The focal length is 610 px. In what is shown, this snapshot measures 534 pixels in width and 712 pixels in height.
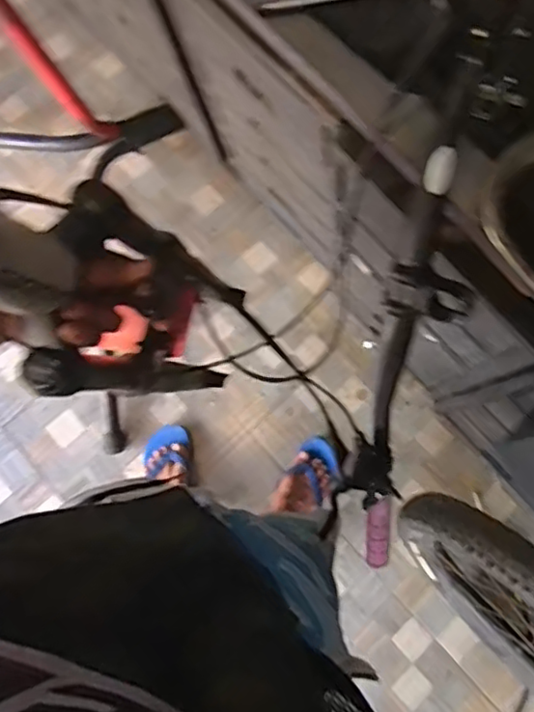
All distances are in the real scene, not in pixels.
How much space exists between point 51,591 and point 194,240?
4.002 ft

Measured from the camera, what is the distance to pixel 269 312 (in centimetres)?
144.8

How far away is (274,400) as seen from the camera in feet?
4.637

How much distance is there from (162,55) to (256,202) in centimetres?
38.0

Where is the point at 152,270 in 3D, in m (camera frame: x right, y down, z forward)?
(-0.090, -0.070, 0.503)

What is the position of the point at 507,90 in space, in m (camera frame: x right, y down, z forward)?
(0.246, -0.273, 0.580)

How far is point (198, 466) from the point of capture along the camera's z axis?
1.414 m

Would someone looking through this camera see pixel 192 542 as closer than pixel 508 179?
Yes

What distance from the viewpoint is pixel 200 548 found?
43.0 cm

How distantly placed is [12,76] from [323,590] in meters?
1.483

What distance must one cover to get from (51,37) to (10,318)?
1441 mm

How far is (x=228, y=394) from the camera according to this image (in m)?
1.433

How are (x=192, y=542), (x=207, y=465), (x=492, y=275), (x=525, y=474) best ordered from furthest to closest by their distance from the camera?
(x=207, y=465) > (x=525, y=474) > (x=492, y=275) > (x=192, y=542)

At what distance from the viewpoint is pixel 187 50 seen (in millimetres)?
1028

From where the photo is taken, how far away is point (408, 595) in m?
1.312

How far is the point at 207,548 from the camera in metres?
0.432

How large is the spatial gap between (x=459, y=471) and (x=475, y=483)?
0.046 meters

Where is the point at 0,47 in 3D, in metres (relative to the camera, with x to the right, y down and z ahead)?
(-0.659, -0.777, 1.574)

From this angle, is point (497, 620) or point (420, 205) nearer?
point (420, 205)

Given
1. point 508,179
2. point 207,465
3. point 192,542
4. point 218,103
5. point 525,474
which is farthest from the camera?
point 207,465

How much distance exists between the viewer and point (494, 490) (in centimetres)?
133.6

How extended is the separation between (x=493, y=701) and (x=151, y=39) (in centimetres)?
157.6

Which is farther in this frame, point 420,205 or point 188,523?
point 420,205
